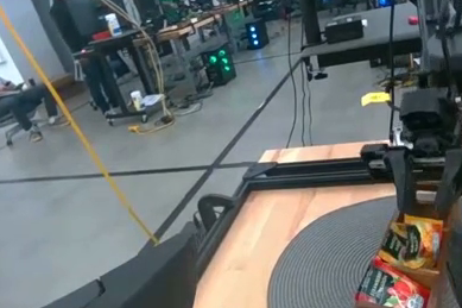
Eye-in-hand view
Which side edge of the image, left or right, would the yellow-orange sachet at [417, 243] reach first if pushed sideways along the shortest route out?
Right.
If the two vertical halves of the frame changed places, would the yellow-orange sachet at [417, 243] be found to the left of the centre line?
Yes.
